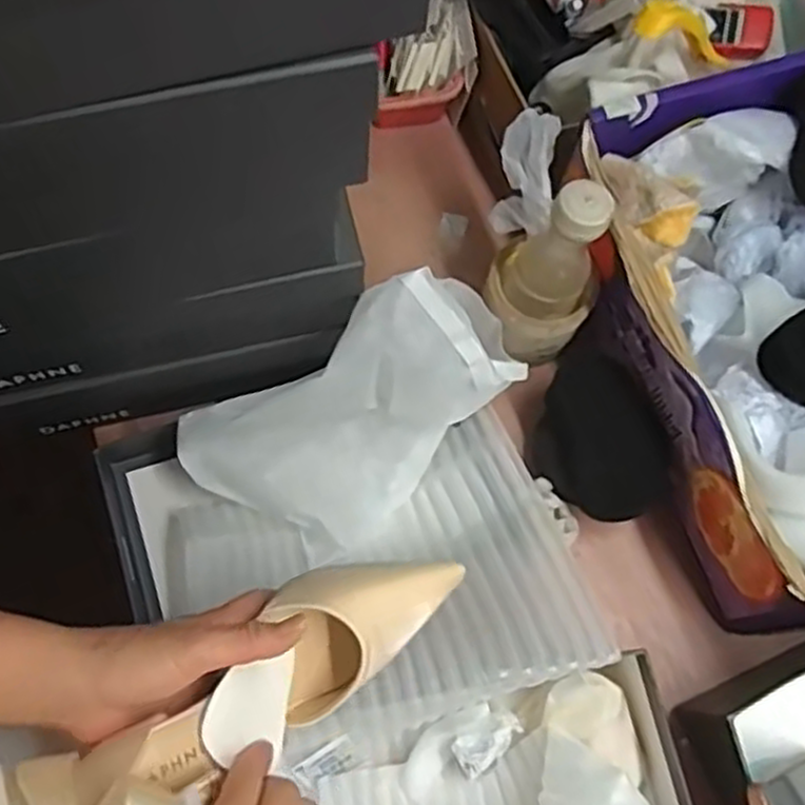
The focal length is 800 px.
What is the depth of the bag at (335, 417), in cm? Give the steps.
Endpoints: (201, 489), (482, 297)
Real size: about 24.9 cm
Size in the image = sqrt((482 - 201)^2 + (489 - 297)^2) = 340 px
Depth = focal length * real size / size in the image = 800 * 24.9 / 340 = 58.6 cm
